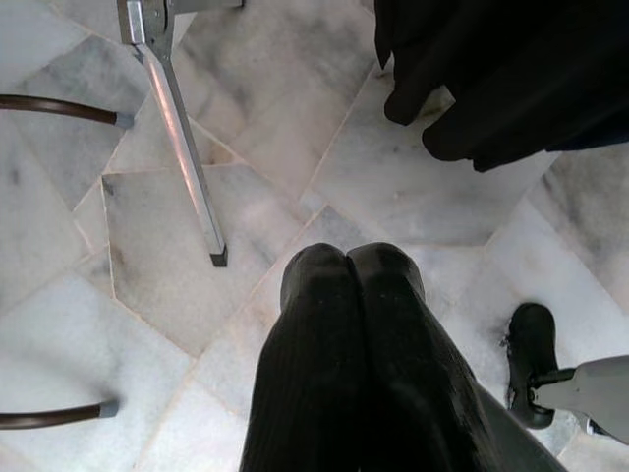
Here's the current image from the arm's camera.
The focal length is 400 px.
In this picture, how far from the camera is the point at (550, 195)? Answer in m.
Looks like 0.68 metres.
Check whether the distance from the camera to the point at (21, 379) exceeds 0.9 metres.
no
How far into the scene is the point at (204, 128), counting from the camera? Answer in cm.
Estimated at 68 centimetres.
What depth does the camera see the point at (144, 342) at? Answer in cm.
It's roughly 65 centimetres from the lens.
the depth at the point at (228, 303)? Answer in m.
I'd estimate 0.66 metres.
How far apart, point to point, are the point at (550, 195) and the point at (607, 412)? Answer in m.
About 0.37 metres, straight-line.
